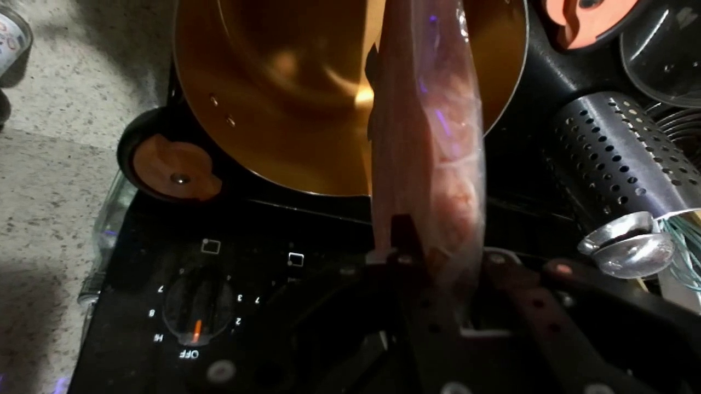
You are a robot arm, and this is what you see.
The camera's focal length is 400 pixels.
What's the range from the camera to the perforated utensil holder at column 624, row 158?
Approximately 395 mm.
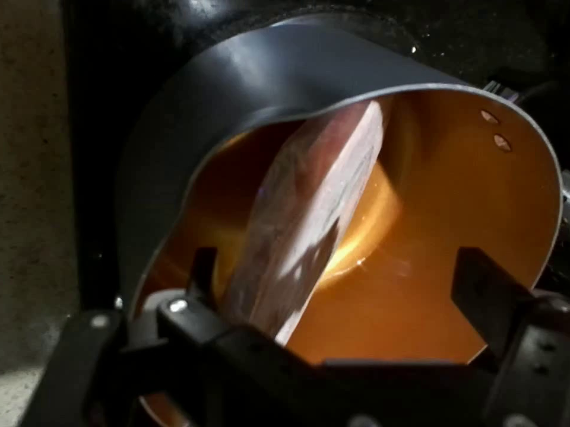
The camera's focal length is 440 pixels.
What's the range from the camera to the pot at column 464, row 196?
Approximately 300 mm.
